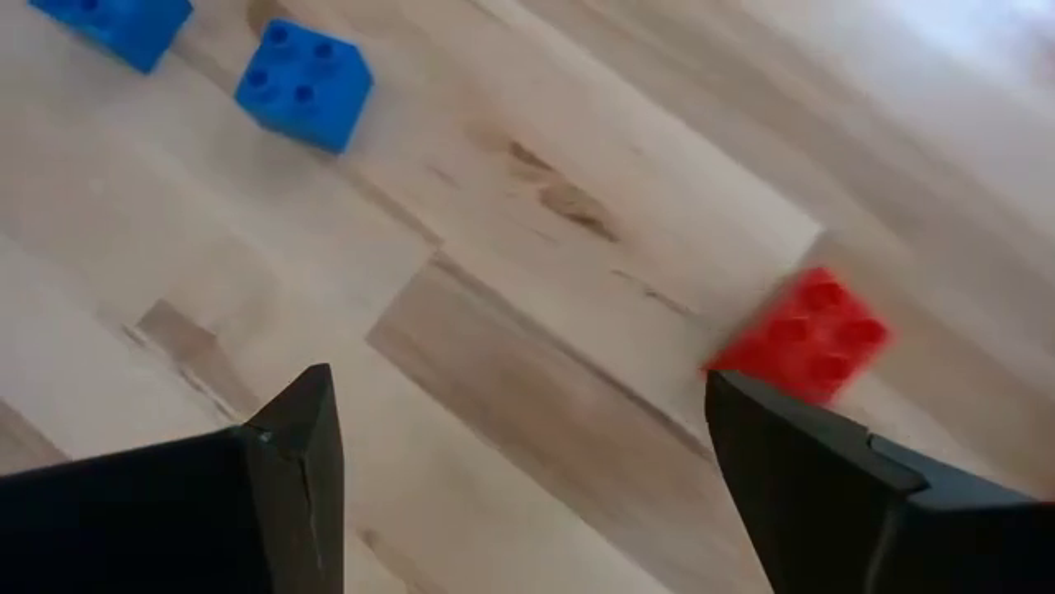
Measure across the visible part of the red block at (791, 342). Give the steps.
Real size ~ 3.2 cm
Endpoints: (764, 314), (837, 391)
Apparent size = sqrt((837 - 764)**2 + (391 - 314)**2) = 106 px
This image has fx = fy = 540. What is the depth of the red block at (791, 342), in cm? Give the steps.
Distance from the camera = focal length * real size / apparent size = 540 * 3.2 / 106 = 16.3 cm
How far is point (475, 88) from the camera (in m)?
0.196
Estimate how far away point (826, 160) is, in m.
0.197
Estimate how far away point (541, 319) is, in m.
0.185
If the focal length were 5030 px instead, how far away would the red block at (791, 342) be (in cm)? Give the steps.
Distance from the camera = focal length * real size / apparent size = 5030 * 3.2 / 106 = 151.8 cm
